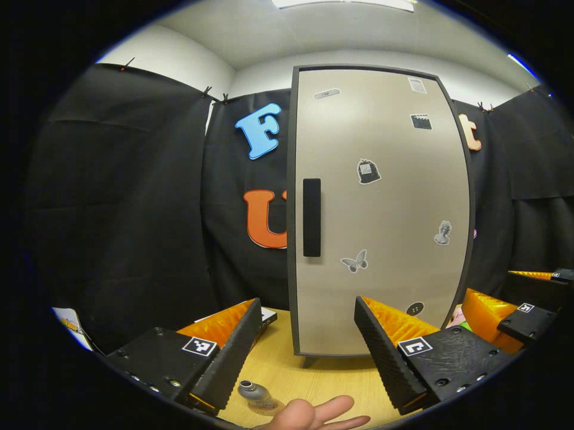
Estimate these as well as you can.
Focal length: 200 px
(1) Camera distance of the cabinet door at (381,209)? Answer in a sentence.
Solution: The cabinet door at (381,209) sits about 0.309 meters away.
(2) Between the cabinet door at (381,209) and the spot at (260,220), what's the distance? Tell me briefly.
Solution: Looks like 0.633 meters.
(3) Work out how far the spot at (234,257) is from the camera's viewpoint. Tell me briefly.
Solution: Roughly 0.903 meters from the viewpoint.
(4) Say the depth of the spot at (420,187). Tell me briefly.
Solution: 0.286 meters from the camera.
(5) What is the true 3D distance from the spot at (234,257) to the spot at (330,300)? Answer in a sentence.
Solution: They're about 0.664 meters apart.
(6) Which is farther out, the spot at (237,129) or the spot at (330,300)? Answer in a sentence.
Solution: I'd go with the spot at (237,129).
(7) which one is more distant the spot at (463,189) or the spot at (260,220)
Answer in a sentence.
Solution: The spot at (260,220) is the farther one.
